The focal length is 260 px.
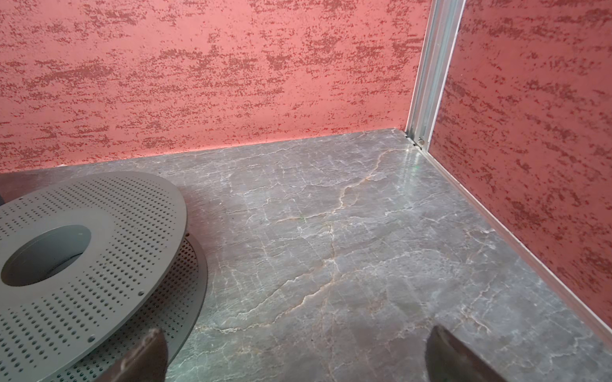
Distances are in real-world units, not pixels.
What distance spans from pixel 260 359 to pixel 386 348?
3.64 inches

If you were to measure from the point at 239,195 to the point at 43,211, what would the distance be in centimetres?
18.7

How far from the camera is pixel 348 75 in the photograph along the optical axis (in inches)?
17.19

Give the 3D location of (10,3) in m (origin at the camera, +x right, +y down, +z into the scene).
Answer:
(-0.370, -0.219, 0.313)

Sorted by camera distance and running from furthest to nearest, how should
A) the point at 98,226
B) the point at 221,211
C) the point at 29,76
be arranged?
the point at 29,76 → the point at 221,211 → the point at 98,226

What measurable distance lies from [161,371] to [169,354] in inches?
5.15

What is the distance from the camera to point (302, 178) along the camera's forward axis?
36.5cm

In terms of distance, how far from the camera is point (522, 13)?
0.304 metres

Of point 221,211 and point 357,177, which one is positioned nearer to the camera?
point 221,211

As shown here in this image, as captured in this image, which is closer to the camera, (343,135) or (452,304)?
(452,304)

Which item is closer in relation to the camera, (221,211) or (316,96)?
(221,211)

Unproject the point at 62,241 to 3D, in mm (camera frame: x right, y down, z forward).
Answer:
(-205, 39, 211)

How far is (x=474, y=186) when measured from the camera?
40.2 centimetres

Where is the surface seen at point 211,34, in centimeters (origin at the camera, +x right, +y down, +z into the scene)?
(-13.4, -20.7, 37.0)

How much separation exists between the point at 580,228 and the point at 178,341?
379 mm

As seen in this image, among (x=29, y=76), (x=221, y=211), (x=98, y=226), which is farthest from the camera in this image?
(x=29, y=76)

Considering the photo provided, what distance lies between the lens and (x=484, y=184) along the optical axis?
0.383 meters

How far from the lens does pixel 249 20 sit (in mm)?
369

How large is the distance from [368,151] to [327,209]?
145 millimetres

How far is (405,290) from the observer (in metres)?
0.233

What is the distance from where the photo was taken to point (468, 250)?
264 millimetres

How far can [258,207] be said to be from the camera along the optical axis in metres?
0.321

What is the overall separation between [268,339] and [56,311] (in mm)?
137
